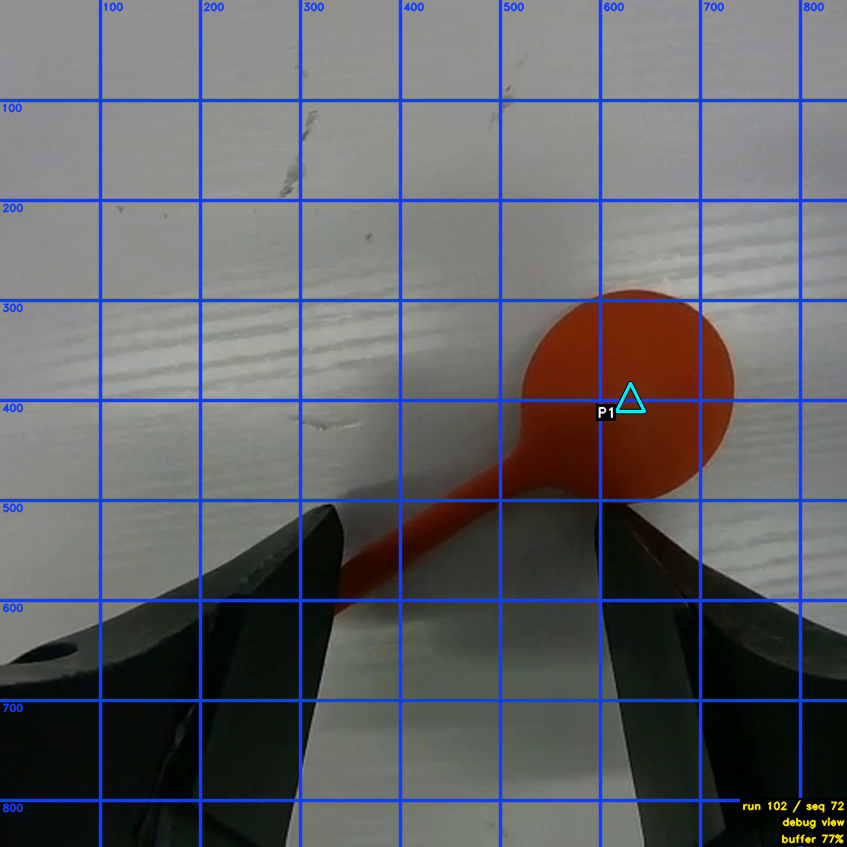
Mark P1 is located 4 cm from the end effector's fingertips.
